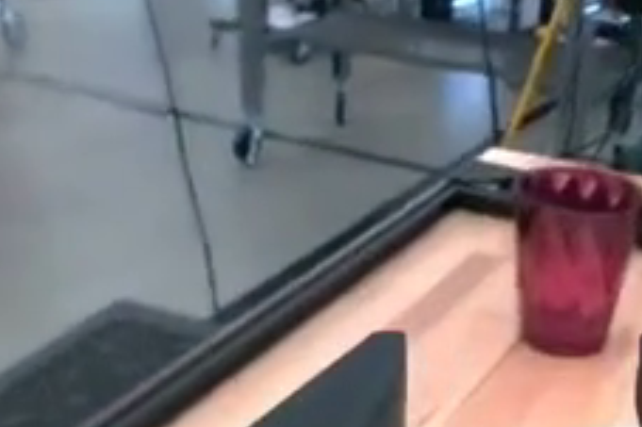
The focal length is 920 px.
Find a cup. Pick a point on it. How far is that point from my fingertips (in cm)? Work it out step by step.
Where the fingertips would meet: at (531, 377), depth ≈ 11.0 cm
Cup: at (581, 205), depth ≈ 65.4 cm
Ahead = object depth - fingertip depth = 65.4 - 11.0 = 54.4 cm
Right of the fingertips ≈ 8.6 cm
Down from the fingertips ≈ -2.7 cm
Straight-line distance = √(ahead² + right² + down²) = √(54.4² + 8.6² + (-2.7)²) = 55.1 cm
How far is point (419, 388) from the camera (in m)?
0.599
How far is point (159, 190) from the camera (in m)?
2.995
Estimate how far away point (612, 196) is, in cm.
64.0
